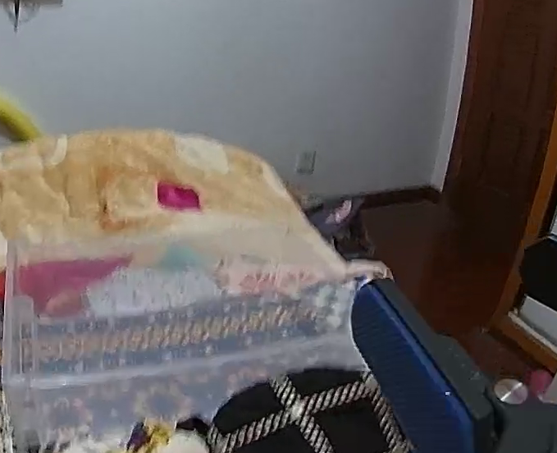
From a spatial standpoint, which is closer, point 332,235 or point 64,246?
point 64,246

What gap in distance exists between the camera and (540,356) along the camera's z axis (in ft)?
4.70

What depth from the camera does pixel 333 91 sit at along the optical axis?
6.794 feet

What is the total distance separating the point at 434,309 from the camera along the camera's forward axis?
5.778ft

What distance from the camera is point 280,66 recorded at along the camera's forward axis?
74.42 inches

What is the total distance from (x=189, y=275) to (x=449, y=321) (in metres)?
1.45

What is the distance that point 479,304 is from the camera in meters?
1.82

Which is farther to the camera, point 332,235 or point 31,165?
point 332,235

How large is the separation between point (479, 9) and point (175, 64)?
1.54 m

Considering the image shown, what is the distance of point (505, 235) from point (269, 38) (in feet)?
4.60

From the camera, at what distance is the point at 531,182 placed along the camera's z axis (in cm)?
204.8

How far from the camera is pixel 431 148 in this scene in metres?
2.56

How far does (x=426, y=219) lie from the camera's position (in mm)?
2440

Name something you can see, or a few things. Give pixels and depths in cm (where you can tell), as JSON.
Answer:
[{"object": "black checked hat", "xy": [308, 439], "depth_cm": 26.6}, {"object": "cream blanket", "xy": [111, 193], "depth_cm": 86.9}, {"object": "clear plastic bin", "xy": [177, 332]}]

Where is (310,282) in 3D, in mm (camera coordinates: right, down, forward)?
(35, 59, 530)

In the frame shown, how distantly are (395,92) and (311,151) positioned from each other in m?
0.52

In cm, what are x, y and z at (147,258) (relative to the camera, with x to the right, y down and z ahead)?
(-11.6, 3.0, 44.0)

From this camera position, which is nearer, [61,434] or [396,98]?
[61,434]
